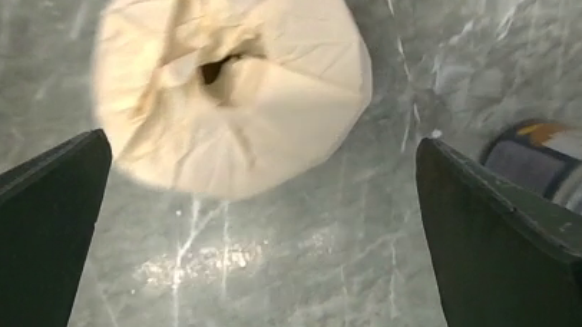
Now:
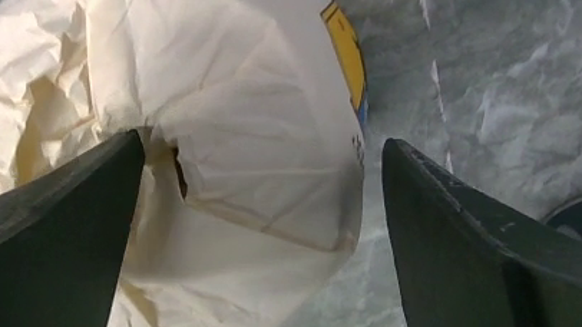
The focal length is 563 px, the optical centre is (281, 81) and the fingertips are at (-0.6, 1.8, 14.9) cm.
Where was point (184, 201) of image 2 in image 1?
[270, 66]
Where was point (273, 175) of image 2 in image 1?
[322, 47]
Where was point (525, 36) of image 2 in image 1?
[457, 16]
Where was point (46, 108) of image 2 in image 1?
[181, 5]
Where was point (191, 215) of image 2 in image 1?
[271, 71]
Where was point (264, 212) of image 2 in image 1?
[317, 68]
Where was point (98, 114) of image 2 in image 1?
[211, 10]
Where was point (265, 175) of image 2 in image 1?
[318, 47]
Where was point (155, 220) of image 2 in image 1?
[251, 81]
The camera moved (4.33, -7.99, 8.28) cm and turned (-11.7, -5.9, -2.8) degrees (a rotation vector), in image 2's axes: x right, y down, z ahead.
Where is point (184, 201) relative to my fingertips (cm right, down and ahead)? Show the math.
In image 1: (270, 66)
Lens distortion: small
Corrected for the turn = (270, 66) rotated by (11.7, 5.9, 2.8) degrees = (332, -51)
Disparity in y = -51 − 201 = -252 px
Pixels from centre = -51 − 81 = -132 px
Depth = (focal length × move down − pixels from centre × move ahead) / disparity = (563 × (-7.99) − (-132) × 8.28) / (-252) = (-4498.37 − (-1092.96)) / (-252) = -3405.41 / (-252) = 13.5 cm
Right of the camera = (x − centre x) × depth / focal length = (184 − 281) × 13.5 / 563 = -2.3 cm
Down from the camera = (y − centre y) × depth / focal length = (201 − 81) × 13.5 / 563 = 2.9 cm
From the fingertips = (right, down, depth) − fingertips = (-2.3, 2.9, 13.5) − (-0.6, 1.8, 14.9) = (-1.7, 1.1, -1.4) cm
Is that point where the fingertips would close? yes
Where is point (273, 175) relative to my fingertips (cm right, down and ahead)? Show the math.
In image 1: (322, 47)
Lens distortion: small
Corrected for the turn = (322, 47) rotated by (11.7, 5.9, 2.8) degrees = (388, -69)
Disparity in y = -69 − 175 = -244 px
Pixels from centre = -69 − 81 = -150 px
Depth = (focal length × move down − pixels from centre × move ahead) / disparity = (563 × (-7.99) − (-150) × 8.28) / (-244) = (-4498.37 − (-1242)) / (-244) = -3256.37 / (-244) = 13.3 cm
Right of the camera = (x − centre x) × depth / focal length = (273 − 281) × 13.3 / 563 = -0.2 cm
Down from the camera = (y − centre y) × depth / focal length = (175 − 81) × 13.3 / 563 = 2.2 cm
From the fingertips = (right, down, depth) − fingertips = (-0.2, 2.2, 13.3) − (-0.6, 1.8, 14.9) = (0.4, 0.4, -1.6) cm
Is that point where the fingertips would close? yes
